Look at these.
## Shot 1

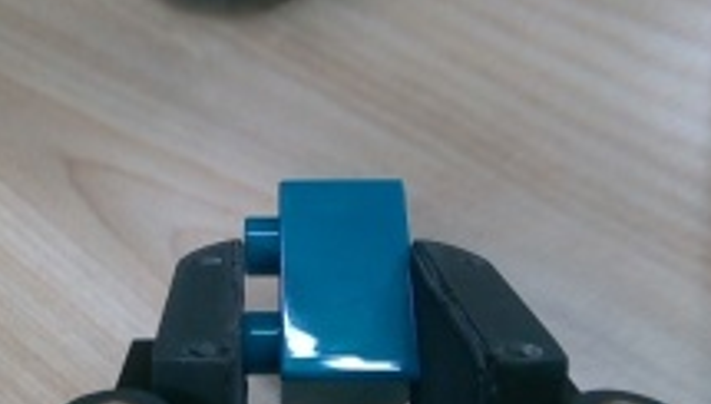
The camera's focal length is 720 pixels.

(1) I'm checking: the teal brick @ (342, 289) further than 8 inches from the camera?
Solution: no
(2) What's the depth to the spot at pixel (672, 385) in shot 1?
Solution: 5 inches
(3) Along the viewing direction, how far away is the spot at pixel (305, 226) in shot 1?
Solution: 4 inches
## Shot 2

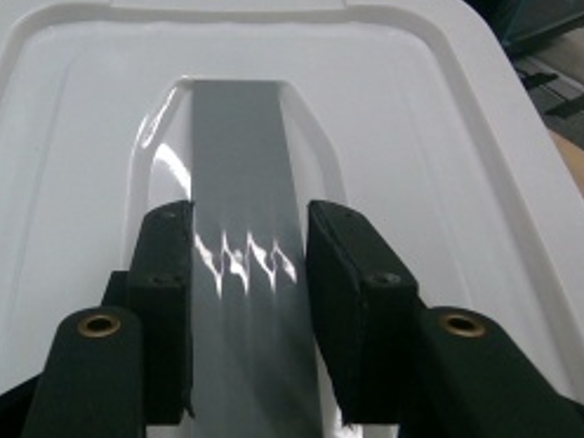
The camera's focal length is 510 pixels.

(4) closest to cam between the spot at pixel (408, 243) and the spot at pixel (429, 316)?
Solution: the spot at pixel (429, 316)
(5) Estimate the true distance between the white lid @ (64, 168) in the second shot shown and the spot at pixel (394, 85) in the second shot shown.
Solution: 4 inches
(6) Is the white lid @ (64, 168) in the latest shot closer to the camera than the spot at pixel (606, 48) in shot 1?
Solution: yes
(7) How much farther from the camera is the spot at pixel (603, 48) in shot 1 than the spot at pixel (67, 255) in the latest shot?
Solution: 3 inches
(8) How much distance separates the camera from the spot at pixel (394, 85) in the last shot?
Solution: 7 inches
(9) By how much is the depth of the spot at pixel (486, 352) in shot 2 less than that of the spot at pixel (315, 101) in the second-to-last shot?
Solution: 4 inches
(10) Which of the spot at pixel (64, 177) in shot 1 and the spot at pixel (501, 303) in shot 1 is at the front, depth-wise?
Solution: the spot at pixel (501, 303) in shot 1
